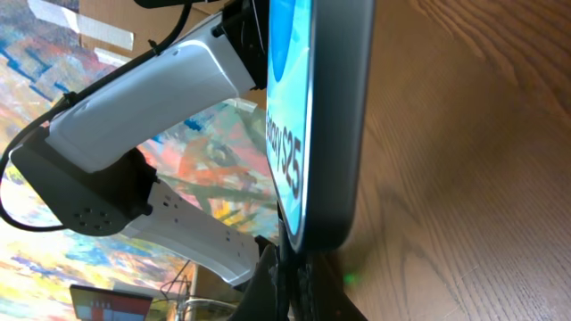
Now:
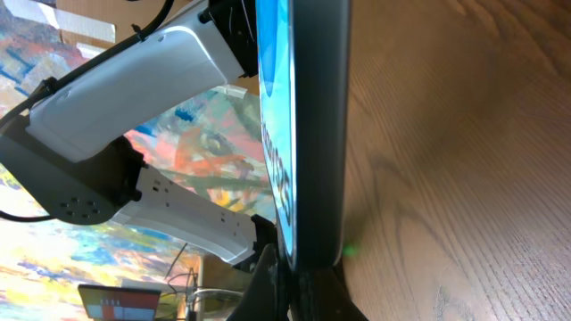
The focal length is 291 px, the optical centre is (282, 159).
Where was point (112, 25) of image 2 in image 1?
[131, 33]
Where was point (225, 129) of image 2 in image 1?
[232, 141]
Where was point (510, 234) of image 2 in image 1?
[520, 285]
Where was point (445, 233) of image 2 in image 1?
[452, 275]
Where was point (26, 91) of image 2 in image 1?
[40, 90]
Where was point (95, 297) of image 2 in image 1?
[86, 298]
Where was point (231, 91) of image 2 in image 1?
[241, 104]
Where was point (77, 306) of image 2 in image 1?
[66, 304]
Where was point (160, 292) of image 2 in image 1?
[152, 297]
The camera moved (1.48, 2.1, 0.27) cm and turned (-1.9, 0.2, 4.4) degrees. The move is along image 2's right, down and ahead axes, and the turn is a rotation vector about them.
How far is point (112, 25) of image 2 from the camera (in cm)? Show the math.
Same point in image 1: (131, 33)
Lens distortion: small
Without the rotation = (131, 33) rotated by (1.9, -0.2, -4.4) degrees = (118, 33)
Parallax in y = 33 - 25 = 8 px, too small to triangulate
Depth ~ 71.3 cm
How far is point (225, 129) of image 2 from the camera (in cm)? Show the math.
Same point in image 1: (232, 141)
Lens distortion: small
Without the rotation = (232, 141) rotated by (1.9, -0.2, -4.4) degrees = (229, 135)
Parallax in y = 135 - 129 = 6 px, too small to triangulate
Depth ~ 102.1 cm
